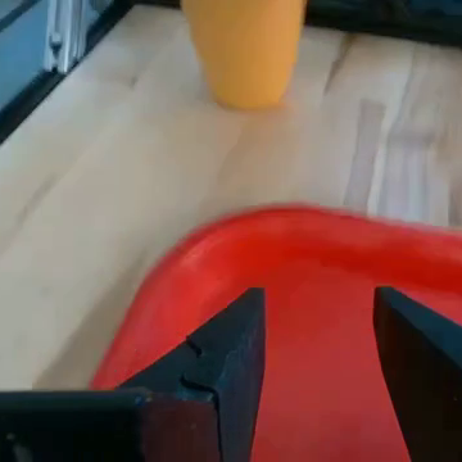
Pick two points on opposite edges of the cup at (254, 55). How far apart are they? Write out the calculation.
Actual size ≈ 6.2 cm
Edges: (196, 55), (297, 55)
Size in the image = 297 - 196 = 101 px
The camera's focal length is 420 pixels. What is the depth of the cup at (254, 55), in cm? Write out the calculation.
Distance from the camera = focal length × actual size / size in the image = 420 × 6.2 / 101 = 25.8 cm
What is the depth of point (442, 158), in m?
0.254
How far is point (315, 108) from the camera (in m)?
0.280
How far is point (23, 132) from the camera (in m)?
0.262
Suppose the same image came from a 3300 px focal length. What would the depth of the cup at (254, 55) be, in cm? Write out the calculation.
Distance from the camera = focal length × actual size / size in the image = 3300 × 6.2 / 101 = 202.6 cm
